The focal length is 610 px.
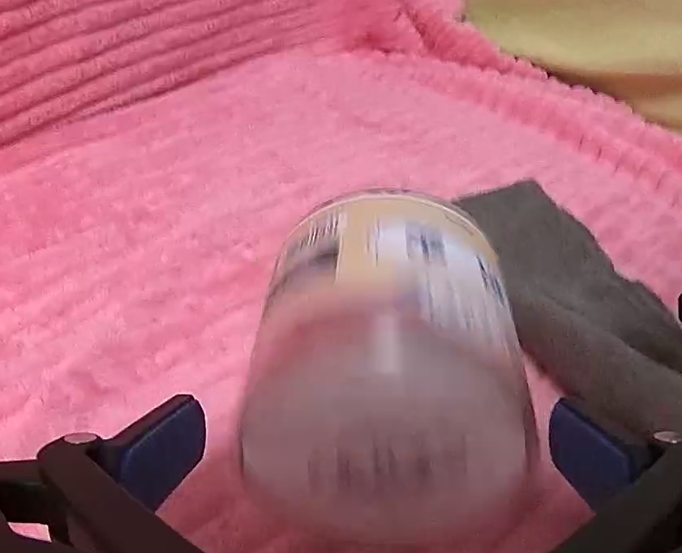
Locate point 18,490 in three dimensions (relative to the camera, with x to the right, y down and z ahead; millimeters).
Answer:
(-55, 36, 87)

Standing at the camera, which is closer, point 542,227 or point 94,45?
point 542,227

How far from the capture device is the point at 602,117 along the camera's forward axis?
43.6 centimetres

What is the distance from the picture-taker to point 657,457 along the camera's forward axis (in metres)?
0.09

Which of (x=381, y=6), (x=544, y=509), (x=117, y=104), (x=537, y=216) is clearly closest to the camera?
(x=544, y=509)

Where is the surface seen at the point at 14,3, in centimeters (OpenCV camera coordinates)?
(-21.6, -17.5, 32.4)

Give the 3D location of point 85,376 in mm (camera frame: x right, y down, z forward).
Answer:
(-104, 41, 230)

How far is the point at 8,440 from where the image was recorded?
0.649 ft

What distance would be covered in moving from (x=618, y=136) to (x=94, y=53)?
1.308ft

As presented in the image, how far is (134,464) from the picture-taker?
10.7cm

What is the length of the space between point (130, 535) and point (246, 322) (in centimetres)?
19.3

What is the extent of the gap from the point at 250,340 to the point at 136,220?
117mm

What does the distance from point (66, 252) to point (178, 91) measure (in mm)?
215

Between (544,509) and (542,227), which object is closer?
(544,509)

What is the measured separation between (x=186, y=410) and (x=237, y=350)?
120 mm

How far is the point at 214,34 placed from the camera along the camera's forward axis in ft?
1.55

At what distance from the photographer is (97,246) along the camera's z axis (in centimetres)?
30.2

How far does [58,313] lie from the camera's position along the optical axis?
0.26m

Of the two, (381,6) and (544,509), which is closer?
(544,509)

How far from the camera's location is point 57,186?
34.6 centimetres

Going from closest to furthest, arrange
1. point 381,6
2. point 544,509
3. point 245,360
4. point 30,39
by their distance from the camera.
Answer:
point 544,509 → point 245,360 → point 30,39 → point 381,6

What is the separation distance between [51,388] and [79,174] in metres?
0.18

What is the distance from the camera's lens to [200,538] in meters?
0.18
